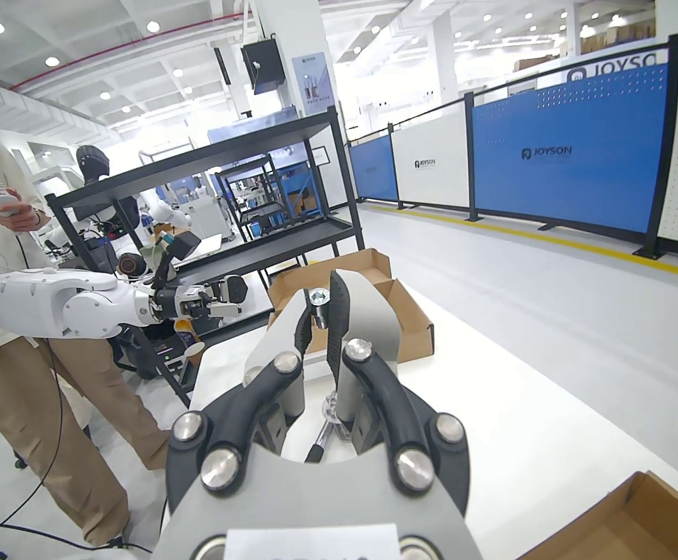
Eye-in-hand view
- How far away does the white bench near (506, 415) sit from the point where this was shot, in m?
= 0.344
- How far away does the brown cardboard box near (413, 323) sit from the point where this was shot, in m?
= 0.497
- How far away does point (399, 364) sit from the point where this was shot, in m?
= 0.466
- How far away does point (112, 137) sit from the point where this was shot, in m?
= 4.358
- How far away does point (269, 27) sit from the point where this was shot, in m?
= 2.398
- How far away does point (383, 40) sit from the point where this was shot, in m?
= 4.034
